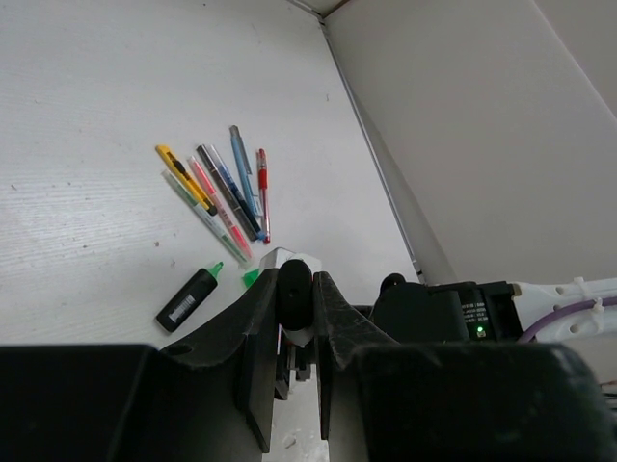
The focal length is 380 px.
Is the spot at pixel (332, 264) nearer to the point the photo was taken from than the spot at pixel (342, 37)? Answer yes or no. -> Yes.
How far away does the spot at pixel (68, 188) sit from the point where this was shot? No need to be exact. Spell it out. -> Thirty-five centimetres.
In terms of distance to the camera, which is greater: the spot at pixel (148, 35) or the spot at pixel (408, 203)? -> The spot at pixel (408, 203).
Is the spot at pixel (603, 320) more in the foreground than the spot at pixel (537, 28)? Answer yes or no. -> Yes.
